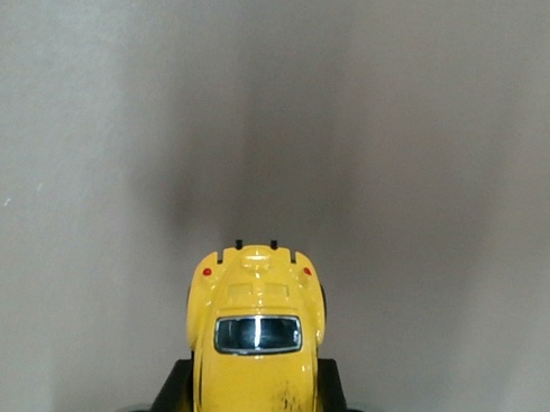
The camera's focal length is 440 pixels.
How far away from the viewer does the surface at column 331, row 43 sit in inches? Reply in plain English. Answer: Looks like 9.4in.
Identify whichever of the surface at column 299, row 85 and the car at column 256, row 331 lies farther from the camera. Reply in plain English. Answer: It's the surface at column 299, row 85.
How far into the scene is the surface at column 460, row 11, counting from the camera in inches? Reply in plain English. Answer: I'd estimate 9.8in.
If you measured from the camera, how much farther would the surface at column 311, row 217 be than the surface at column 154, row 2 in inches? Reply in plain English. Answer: The surface at column 311, row 217 is 1.9in farther back.
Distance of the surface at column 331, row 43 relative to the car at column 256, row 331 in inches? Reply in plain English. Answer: The distance is about 6.8in.
